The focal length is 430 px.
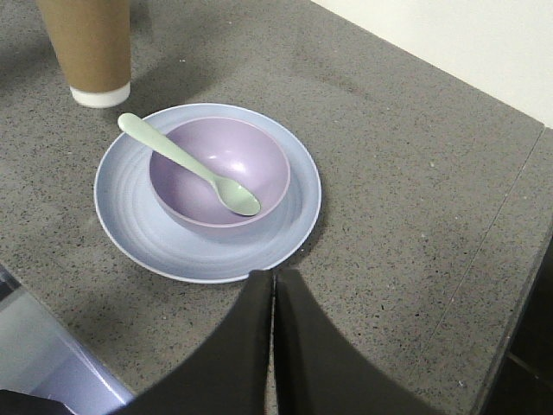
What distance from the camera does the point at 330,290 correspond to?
397mm

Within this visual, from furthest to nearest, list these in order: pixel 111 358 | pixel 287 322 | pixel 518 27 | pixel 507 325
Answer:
pixel 518 27 > pixel 507 325 > pixel 111 358 > pixel 287 322

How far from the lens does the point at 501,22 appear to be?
1.816ft

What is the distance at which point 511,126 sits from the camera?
578 millimetres

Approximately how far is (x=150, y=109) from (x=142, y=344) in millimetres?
279

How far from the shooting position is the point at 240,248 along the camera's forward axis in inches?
15.90

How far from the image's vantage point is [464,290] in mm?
416

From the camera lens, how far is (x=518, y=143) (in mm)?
559

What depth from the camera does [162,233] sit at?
1.315 ft

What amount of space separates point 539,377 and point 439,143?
27.8cm

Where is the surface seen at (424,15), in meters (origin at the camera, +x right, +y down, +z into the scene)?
(0.206, -0.248, 0.609)

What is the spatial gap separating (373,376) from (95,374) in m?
0.320

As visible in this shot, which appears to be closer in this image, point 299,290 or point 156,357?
point 299,290

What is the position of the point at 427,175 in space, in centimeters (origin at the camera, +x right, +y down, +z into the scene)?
(17.4, -1.9, 50.2)

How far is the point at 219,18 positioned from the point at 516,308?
536mm

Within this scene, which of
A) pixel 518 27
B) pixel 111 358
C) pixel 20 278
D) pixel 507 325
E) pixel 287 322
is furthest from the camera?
pixel 518 27

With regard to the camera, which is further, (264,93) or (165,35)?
(165,35)

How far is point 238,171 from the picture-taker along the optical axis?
46.1cm

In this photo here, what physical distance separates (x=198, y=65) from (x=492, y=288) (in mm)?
435

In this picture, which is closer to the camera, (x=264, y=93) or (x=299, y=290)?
(x=299, y=290)

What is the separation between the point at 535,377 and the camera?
0.368 meters

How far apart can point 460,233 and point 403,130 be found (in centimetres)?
15.3

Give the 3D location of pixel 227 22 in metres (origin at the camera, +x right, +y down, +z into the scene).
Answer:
(-0.075, -0.253, 0.640)
